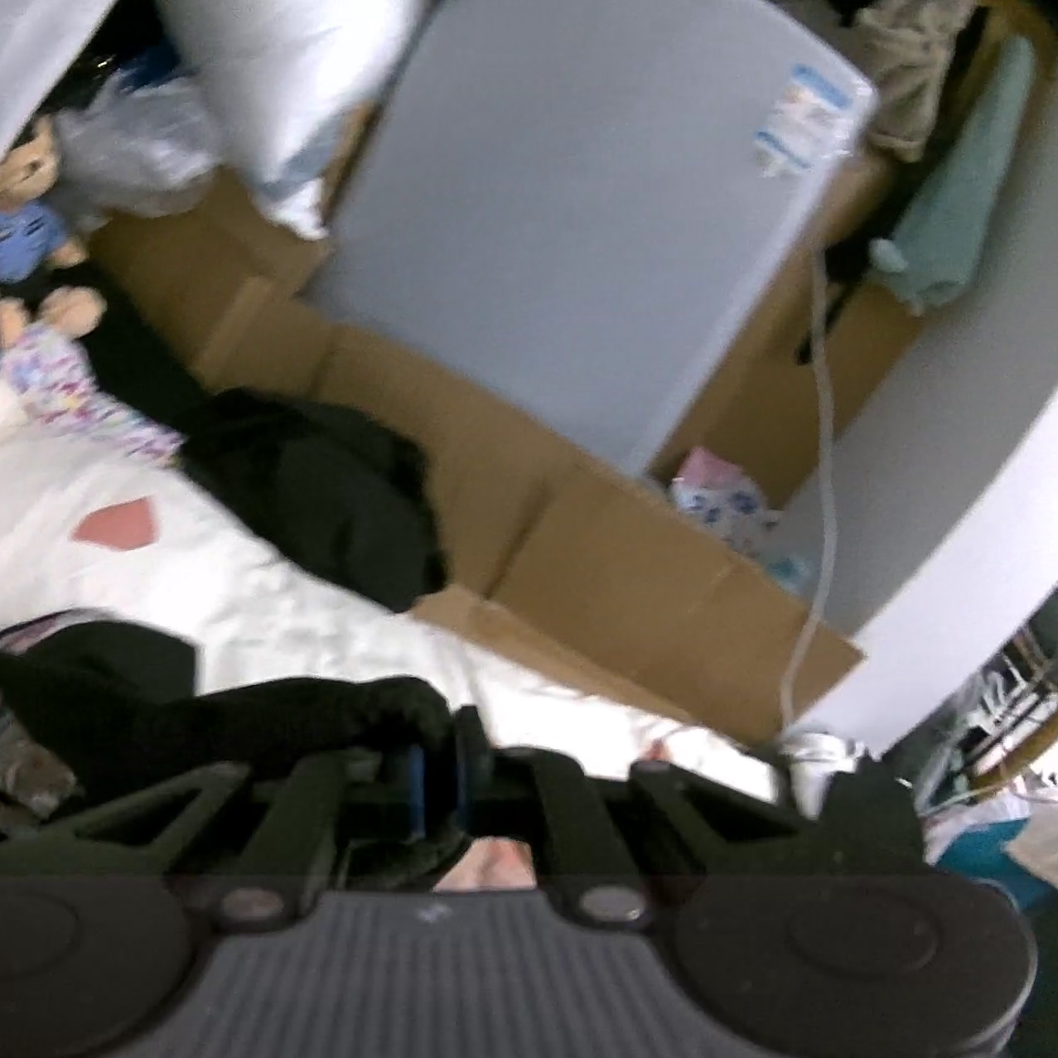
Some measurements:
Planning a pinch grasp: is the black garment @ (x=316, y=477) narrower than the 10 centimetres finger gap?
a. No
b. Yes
a. No
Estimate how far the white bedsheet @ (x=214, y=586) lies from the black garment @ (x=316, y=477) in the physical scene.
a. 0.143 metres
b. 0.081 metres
a. 0.143 metres
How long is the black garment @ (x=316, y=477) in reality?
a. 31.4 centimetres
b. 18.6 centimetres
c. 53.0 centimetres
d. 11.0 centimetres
a. 31.4 centimetres
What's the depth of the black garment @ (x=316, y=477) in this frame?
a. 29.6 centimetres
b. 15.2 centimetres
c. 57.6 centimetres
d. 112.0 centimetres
c. 57.6 centimetres
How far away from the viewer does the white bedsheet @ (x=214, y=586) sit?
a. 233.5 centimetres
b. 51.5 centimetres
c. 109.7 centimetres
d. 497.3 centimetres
b. 51.5 centimetres
